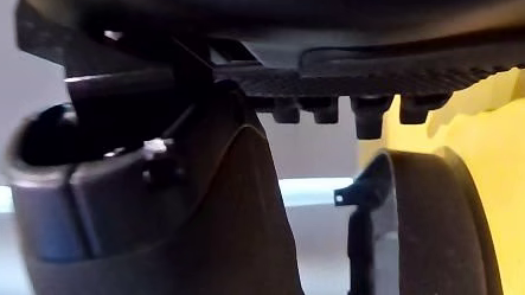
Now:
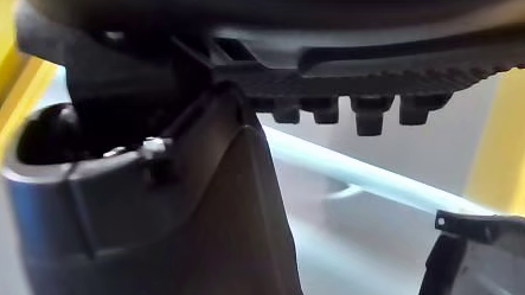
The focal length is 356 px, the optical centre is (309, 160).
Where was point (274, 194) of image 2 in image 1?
on the gripper
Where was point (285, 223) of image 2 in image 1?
on the gripper
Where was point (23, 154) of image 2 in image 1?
on the gripper
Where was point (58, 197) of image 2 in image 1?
on the gripper
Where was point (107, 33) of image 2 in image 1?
on the gripper
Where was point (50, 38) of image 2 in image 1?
on the gripper
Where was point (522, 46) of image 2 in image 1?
on the gripper
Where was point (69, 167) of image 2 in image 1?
on the gripper
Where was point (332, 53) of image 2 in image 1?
on the gripper
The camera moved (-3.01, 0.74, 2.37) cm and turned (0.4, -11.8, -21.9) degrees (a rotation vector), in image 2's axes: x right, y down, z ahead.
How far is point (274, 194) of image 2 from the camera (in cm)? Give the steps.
In image 1: it moves with the camera, so can't triangulate
Estimated depth ≈ 8.0 cm
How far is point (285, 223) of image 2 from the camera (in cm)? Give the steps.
In image 1: it moves with the camera, so can't triangulate
Estimated depth ≈ 8.5 cm
